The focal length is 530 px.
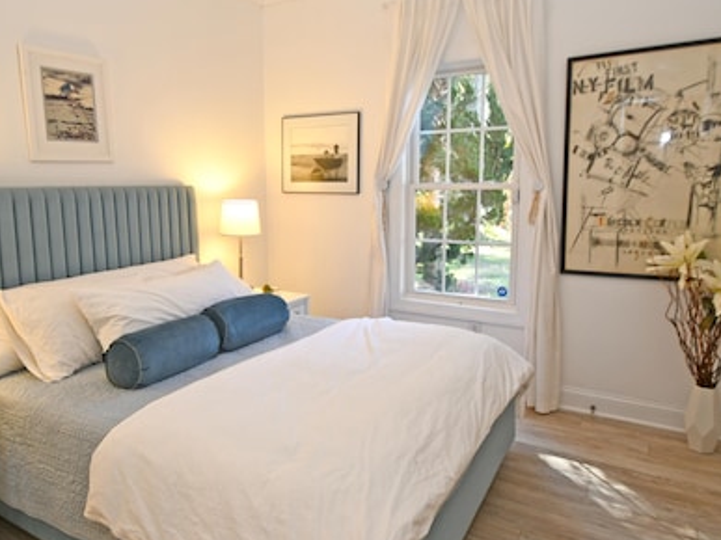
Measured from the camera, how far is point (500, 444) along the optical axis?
253 centimetres

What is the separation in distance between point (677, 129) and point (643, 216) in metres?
0.49

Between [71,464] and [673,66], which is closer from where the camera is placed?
[71,464]

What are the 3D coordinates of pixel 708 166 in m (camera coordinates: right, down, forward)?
(1.83, -0.56, 2.91)

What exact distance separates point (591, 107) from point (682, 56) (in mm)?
482

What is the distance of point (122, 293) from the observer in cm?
239

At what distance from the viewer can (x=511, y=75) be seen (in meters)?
3.23

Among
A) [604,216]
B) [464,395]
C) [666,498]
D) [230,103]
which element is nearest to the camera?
[464,395]

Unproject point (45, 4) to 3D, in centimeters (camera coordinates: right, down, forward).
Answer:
(-165, -139, 260)

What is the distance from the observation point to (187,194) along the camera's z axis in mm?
3435

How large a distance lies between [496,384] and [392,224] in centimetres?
175

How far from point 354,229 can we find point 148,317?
1.93 meters

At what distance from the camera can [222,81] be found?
3.75 m

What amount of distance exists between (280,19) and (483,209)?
7.02ft

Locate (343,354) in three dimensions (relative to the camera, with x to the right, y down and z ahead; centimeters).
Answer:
(-8, 36, 233)

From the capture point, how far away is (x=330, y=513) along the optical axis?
1.35m

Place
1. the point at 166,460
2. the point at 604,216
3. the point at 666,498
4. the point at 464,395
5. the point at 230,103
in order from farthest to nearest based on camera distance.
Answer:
the point at 230,103, the point at 604,216, the point at 666,498, the point at 464,395, the point at 166,460

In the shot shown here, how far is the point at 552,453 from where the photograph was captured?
9.59 feet

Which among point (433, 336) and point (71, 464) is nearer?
point (71, 464)

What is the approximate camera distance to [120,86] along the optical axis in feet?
9.95

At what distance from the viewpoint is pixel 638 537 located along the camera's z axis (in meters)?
2.28

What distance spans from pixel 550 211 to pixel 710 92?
3.22 feet

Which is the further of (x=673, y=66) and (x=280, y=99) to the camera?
(x=280, y=99)
